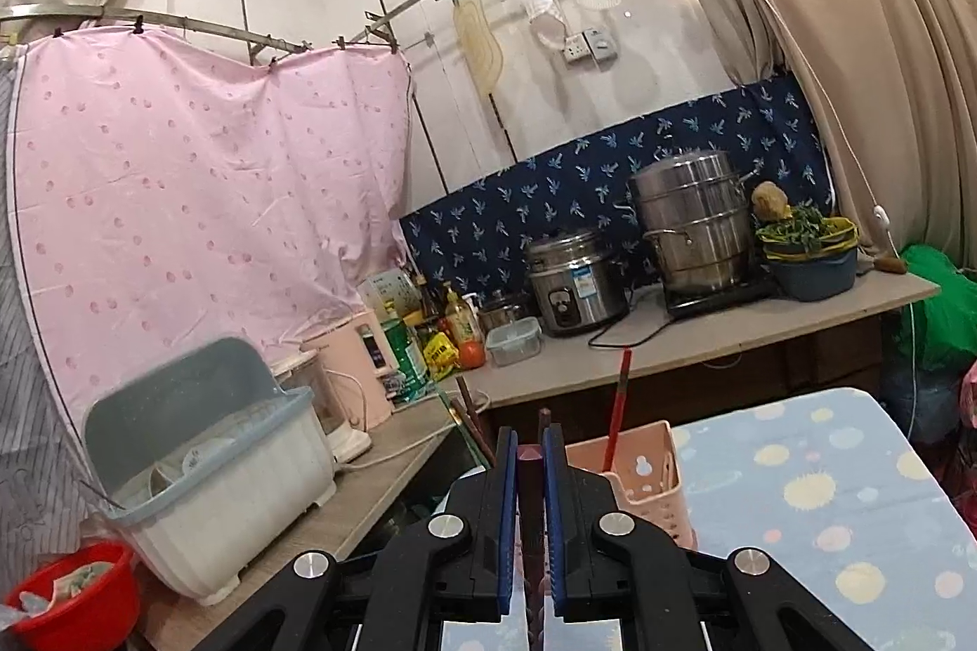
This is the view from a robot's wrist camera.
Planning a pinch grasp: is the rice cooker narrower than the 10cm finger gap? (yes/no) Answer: no
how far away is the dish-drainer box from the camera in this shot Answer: 43.1cm
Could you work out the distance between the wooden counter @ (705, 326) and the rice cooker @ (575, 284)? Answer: 35.7cm
